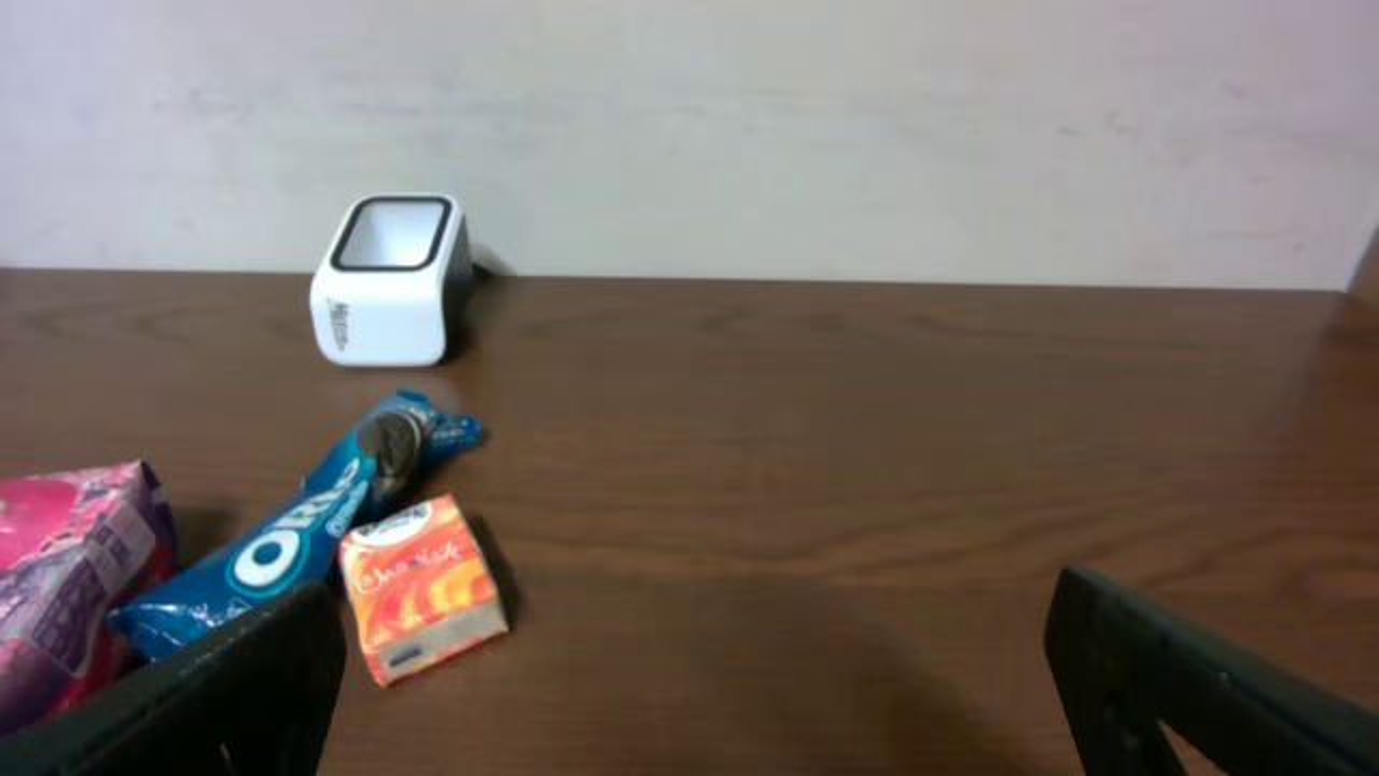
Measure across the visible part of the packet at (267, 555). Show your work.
Actual span ≈ 17.2 cm
Opposite edges: (143, 654), (448, 414)
Span in pixels = √((448 − 143)² + (654 − 414)²) = 388 px
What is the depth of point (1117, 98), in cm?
52.1
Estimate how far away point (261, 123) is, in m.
0.556
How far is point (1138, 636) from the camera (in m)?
0.077
